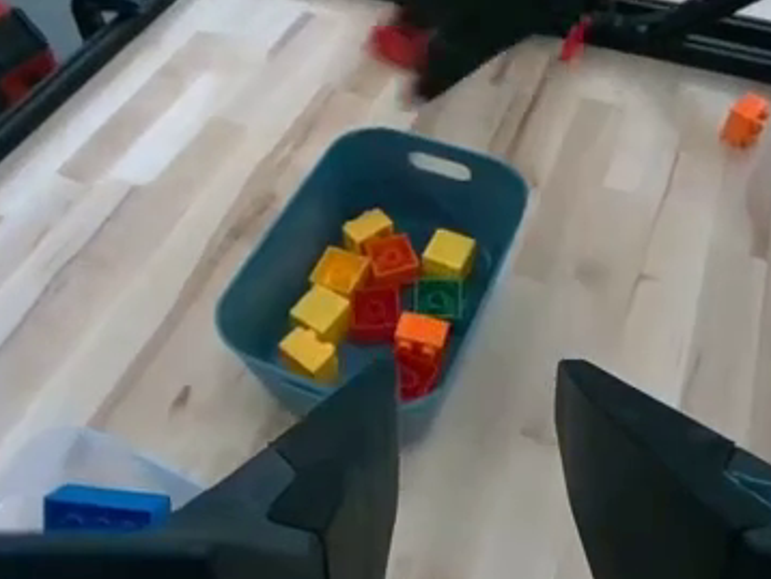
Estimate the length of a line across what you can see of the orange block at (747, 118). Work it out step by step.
Physical size ≈ 4.6 cm
Opposite edges: (734, 145), (759, 95)
Apparent size = √((759 - 734)² + (145 - 95)²) = 56 px
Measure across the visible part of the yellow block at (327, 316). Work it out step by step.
Physical size ≈ 3.6 cm
Opposite edges: (299, 302), (348, 326)
Apparent size = √((348 - 299)² + (326 - 302)²) = 55 px
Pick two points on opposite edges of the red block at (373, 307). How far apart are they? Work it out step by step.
Physical size ≈ 3.8 cm
Opposite edges: (373, 287), (373, 341)
Apparent size = 341 - 287 = 54 px
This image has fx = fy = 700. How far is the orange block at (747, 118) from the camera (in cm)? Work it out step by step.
Depth = focal length · physical size / apparent size = 700 · 4.6 / 56 = 57.5 cm
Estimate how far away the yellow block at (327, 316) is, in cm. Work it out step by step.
Depth = focal length · physical size / apparent size = 700 · 3.6 / 55 = 45.8 cm
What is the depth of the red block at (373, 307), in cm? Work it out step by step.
Depth = focal length · physical size / apparent size = 700 · 3.8 / 54 = 49.3 cm
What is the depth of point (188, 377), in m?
0.47
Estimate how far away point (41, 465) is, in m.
0.44
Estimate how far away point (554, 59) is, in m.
0.68
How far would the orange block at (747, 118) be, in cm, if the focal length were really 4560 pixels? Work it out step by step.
Depth = focal length · physical size / apparent size = 4560 · 4.6 / 56 = 374.6 cm
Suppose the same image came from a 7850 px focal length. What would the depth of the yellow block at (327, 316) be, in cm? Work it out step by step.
Depth = focal length · physical size / apparent size = 7850 · 3.6 / 55 = 513.8 cm
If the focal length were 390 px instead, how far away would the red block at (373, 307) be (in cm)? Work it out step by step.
Depth = focal length · physical size / apparent size = 390 · 3.8 / 54 = 27.4 cm
